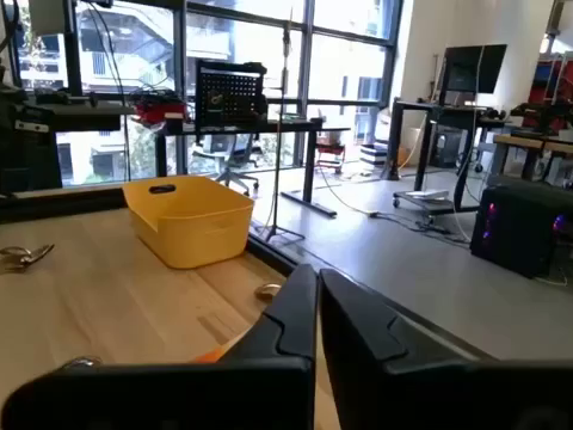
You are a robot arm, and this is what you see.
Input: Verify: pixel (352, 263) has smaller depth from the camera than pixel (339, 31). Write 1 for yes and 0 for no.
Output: 1
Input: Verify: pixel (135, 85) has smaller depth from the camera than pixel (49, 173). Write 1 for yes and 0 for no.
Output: 0
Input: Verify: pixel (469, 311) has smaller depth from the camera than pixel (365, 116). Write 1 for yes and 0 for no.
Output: 1
